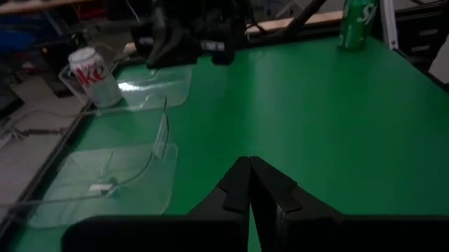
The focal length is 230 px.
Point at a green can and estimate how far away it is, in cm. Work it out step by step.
Location: (359, 10)
Endpoints: (342, 22), (370, 26)
Size in pixels = √((370 − 342)² + (26 − 22)²) = 28 px
Physical size ≈ 6.3 cm
Depth = focal length × physical size / size in pixels = 230 × 6.3 / 28 = 51.8 cm
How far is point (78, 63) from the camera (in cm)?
44.8
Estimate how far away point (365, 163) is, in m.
0.33
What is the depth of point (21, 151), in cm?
168.7
